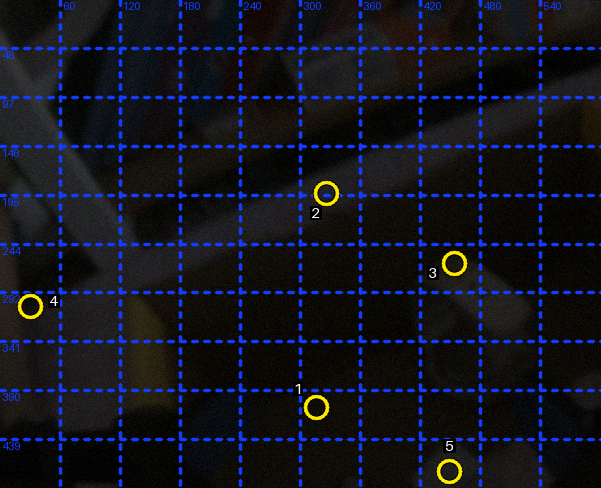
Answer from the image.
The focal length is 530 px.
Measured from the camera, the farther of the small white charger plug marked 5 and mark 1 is mark 1.
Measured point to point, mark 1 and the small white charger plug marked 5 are 4 inches apart.
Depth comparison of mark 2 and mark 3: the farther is mark 2.
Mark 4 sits 18 inches from the camera.
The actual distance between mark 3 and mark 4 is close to 16 inches.
